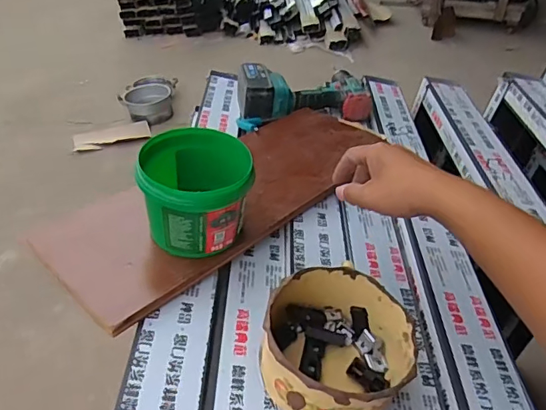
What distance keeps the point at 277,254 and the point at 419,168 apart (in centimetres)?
24.1

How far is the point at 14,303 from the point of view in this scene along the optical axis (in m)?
1.926

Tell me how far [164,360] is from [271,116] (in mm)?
509

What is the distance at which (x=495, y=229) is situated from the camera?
40.7 centimetres

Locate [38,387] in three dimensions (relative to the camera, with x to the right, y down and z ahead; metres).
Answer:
(-0.932, 0.725, 1.913)

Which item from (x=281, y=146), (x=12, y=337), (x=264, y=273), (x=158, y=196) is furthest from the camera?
(x=12, y=337)

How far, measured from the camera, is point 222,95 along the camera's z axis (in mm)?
940

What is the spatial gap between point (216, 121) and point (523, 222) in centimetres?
58.8

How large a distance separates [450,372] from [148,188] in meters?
0.375

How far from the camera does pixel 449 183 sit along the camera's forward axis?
0.450 metres

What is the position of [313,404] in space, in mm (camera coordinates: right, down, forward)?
(35, 171, 411)

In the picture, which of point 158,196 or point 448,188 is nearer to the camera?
point 448,188

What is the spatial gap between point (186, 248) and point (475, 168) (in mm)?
500

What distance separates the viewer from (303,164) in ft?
2.389

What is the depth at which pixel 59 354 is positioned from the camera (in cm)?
198.8

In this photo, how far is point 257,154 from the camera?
0.724 meters

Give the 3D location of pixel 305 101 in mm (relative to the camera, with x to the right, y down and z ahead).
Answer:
(61, -191, 886)

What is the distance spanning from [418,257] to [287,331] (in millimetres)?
229

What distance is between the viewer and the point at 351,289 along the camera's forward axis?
0.513 meters

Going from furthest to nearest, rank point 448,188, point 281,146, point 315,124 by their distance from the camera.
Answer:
point 315,124, point 281,146, point 448,188

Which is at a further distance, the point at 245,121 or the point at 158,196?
the point at 245,121

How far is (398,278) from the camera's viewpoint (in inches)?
24.56

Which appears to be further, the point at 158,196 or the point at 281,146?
the point at 281,146
